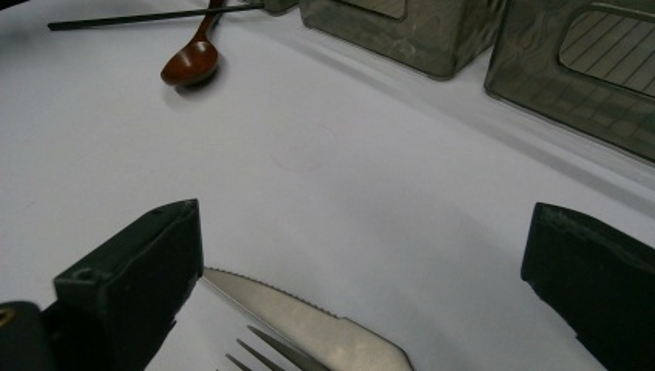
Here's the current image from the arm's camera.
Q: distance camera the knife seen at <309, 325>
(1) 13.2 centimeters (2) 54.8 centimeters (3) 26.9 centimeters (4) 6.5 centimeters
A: (1)
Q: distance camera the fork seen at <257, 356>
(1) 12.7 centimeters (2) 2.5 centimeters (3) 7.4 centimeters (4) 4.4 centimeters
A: (1)
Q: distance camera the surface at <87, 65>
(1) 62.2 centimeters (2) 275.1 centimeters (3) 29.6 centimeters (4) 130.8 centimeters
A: (3)
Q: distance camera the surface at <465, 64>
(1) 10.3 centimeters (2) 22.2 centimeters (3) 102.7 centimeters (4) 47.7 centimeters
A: (2)
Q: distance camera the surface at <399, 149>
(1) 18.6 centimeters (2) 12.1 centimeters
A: (1)
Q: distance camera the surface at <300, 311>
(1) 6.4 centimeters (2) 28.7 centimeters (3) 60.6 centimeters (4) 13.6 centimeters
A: (4)
